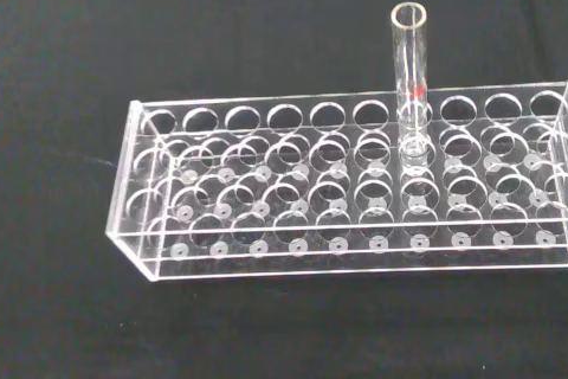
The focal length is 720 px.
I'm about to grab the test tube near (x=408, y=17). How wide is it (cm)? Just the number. 1.5
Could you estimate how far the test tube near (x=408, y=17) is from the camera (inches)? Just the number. 13.3
